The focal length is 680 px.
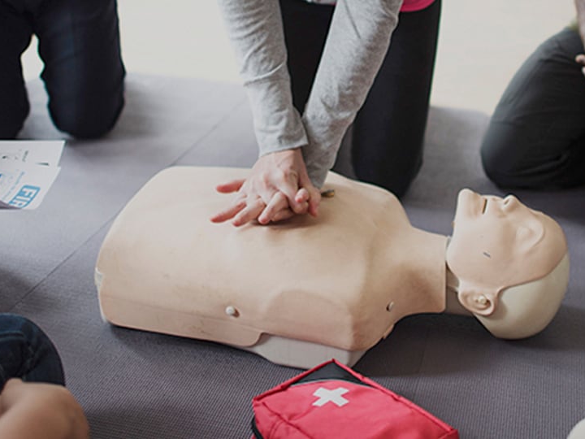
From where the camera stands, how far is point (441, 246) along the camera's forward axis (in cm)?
117

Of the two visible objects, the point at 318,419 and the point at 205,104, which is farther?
the point at 205,104

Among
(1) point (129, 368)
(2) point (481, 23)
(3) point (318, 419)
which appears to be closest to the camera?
(3) point (318, 419)

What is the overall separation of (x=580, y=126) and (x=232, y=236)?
995 mm

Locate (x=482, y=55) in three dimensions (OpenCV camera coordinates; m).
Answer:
(0.75, -0.65, 2.72)

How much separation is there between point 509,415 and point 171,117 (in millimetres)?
1345

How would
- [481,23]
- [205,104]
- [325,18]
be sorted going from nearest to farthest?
[325,18], [205,104], [481,23]

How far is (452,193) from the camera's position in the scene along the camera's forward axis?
171 cm

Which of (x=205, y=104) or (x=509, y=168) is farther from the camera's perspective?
(x=205, y=104)

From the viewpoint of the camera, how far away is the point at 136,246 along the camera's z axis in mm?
1137

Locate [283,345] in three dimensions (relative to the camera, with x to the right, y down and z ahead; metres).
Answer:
(-0.01, 0.21, 1.12)

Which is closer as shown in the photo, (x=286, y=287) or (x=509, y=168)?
(x=286, y=287)

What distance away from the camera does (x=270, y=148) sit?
121 centimetres

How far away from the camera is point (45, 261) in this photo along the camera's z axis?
1394 millimetres

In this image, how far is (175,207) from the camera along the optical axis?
120 cm

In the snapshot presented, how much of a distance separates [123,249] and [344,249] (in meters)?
0.38

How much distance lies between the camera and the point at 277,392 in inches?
39.5

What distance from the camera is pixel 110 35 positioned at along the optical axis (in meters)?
1.88

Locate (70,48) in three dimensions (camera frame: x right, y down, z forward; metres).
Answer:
(-0.60, -0.47, 1.81)

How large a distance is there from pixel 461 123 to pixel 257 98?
1.01 metres

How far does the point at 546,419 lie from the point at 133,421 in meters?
0.64

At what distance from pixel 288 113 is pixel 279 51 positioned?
0.12 m

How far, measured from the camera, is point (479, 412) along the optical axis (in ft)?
3.53
